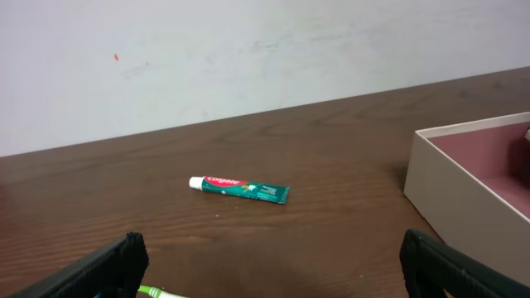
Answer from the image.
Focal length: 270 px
Compute the lateral displacement of the tube at (267, 193) from the center of the fingertips. Reply in plain English. Answer: 0.1 cm to the right, more or less.
what's the forward distance to the tube at (267, 193) from the fingertips along the approach axis
Reply in plain English. Answer: 23.0 cm ahead.
